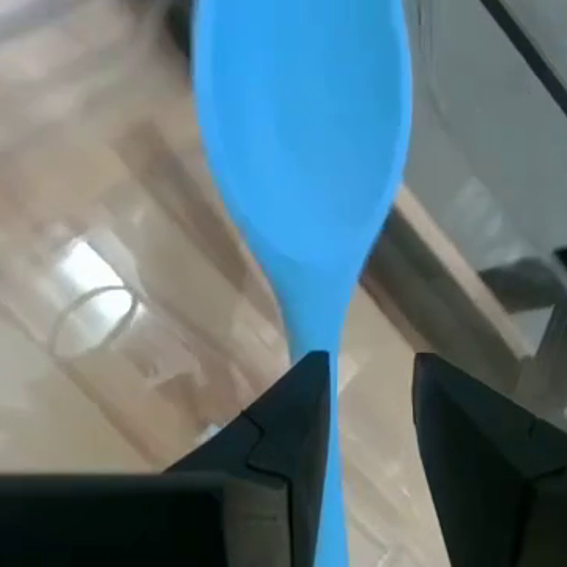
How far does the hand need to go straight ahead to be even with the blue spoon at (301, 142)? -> 1.1 inches
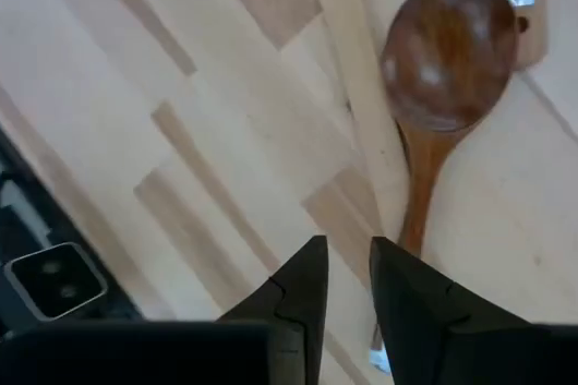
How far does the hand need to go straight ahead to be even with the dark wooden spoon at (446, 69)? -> 2.6 inches
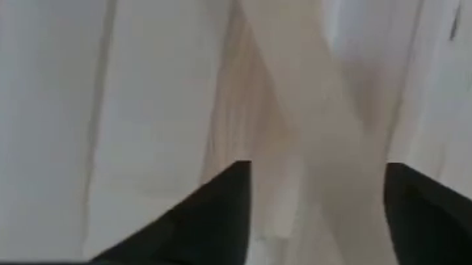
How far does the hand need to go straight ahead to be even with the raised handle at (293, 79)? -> 3.0 inches
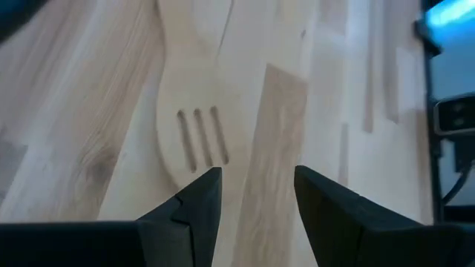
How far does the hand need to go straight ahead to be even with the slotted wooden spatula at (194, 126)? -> 2.5 inches
